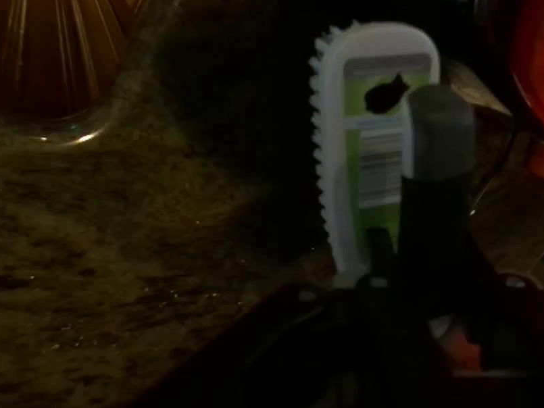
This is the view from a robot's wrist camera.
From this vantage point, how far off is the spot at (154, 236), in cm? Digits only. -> 46.2
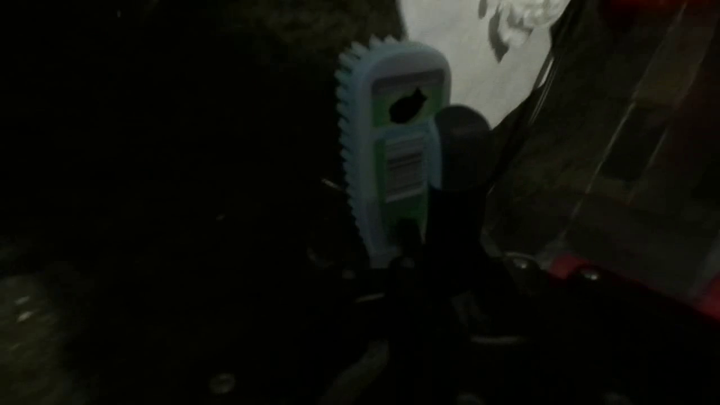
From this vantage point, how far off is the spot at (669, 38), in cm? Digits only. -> 49.5
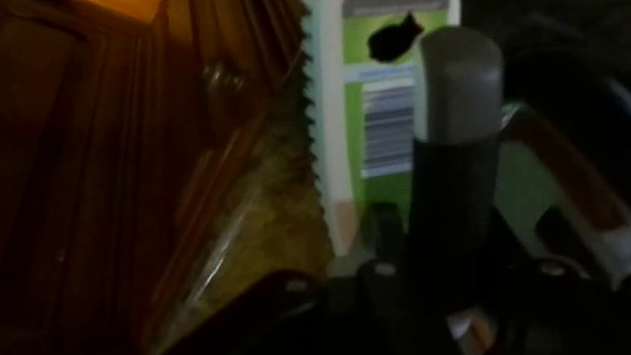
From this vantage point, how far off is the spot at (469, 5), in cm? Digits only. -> 26.0
